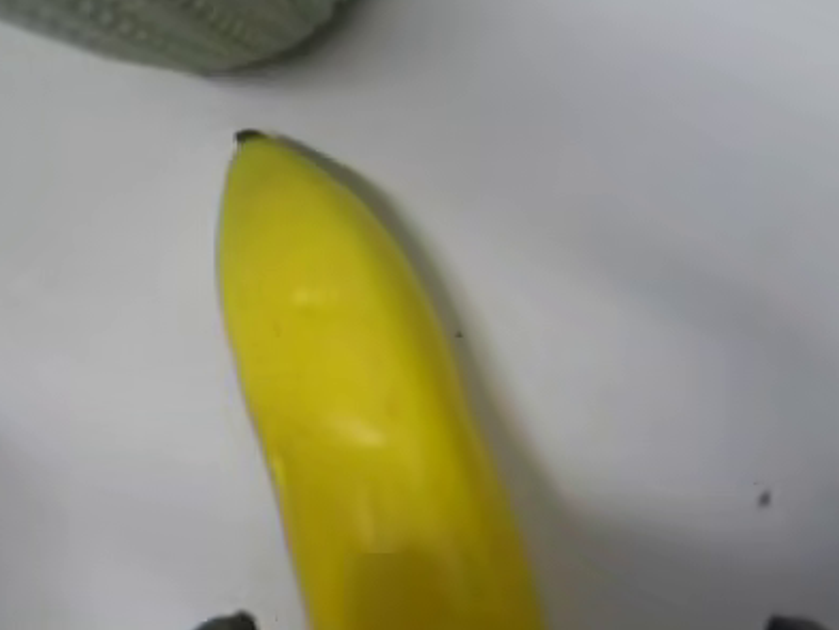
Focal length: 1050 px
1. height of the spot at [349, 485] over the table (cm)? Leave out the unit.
3
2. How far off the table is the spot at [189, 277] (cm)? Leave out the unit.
0
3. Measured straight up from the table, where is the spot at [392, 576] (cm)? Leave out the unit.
3
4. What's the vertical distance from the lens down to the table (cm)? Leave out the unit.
18
